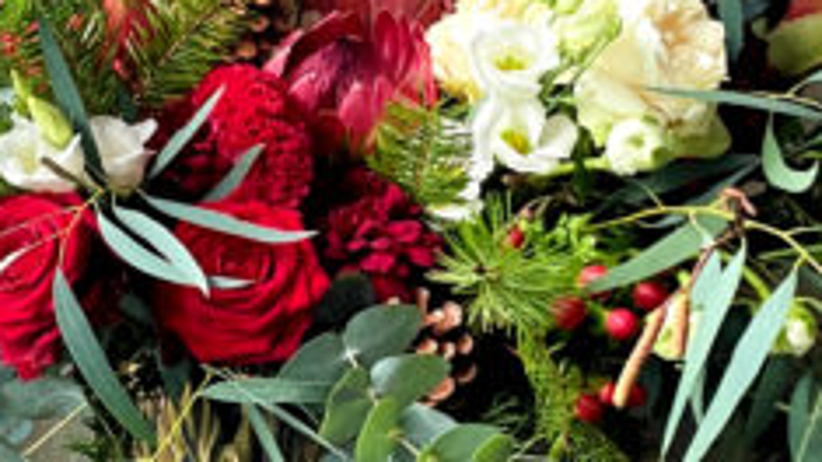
depth of the red rose seen at (29, 274)	44.9 inches
